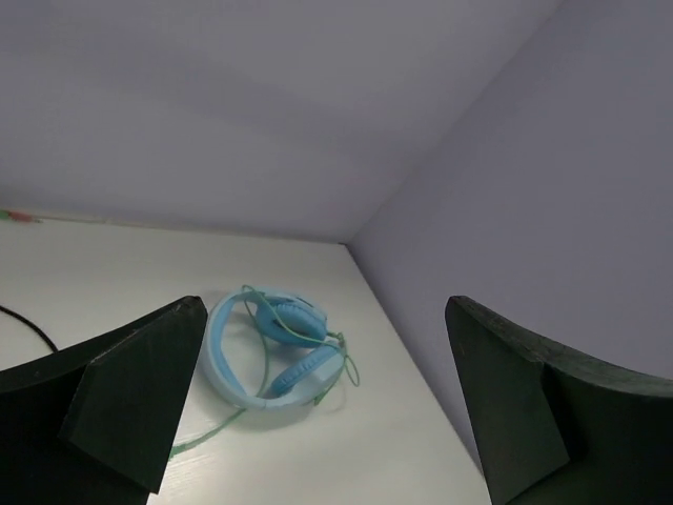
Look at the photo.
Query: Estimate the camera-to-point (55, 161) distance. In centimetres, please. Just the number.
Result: 52.8
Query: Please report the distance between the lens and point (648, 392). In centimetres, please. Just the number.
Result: 5.9
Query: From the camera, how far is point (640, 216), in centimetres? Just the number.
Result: 61.1
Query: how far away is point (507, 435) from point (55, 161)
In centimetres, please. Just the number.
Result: 61.7
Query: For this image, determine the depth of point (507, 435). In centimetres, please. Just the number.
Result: 9.9
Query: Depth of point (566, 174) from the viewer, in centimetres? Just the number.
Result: 68.7
